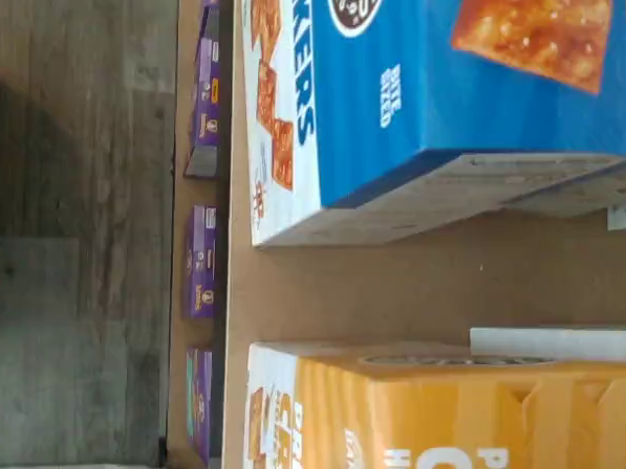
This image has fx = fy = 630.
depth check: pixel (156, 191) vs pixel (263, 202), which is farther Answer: pixel (156, 191)
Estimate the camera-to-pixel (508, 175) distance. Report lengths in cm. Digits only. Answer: 16.0
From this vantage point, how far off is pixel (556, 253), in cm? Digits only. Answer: 37.7
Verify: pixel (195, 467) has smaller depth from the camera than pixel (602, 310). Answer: nope
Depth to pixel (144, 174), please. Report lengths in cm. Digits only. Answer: 103.7
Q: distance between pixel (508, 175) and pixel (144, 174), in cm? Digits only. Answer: 93.8
